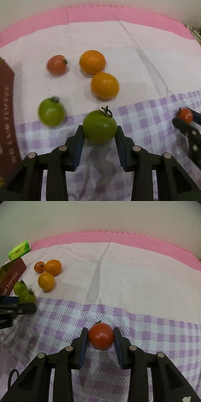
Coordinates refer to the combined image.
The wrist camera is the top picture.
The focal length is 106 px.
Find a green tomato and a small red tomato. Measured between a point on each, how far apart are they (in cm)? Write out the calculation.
Green tomato: pixel (99, 127), depth ≈ 9.8 cm
Small red tomato: pixel (56, 64), depth ≈ 14.3 cm
Offset in the image plane ≈ 10.1 cm
Depth offset = 14.3 - 9.8 = 4.5 cm
Straight-line distance = √(offset in the image plane² + depth offset²) = √(10.1² + 4.5²) = 11.1 cm
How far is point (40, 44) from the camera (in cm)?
18.9
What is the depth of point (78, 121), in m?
0.138
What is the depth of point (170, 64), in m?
0.196
